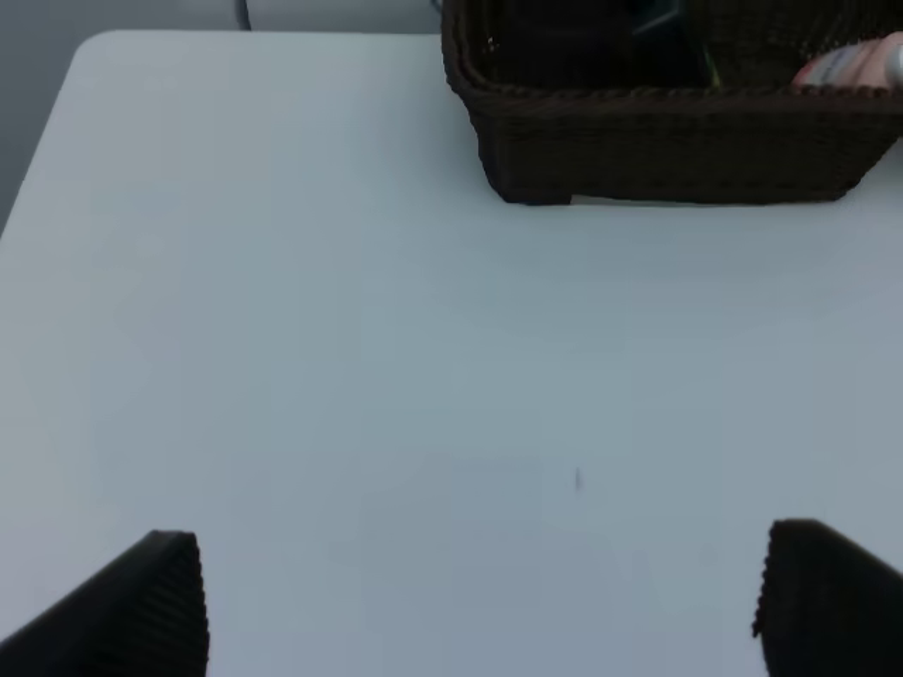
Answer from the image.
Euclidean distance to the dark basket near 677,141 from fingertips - 41.9 centimetres
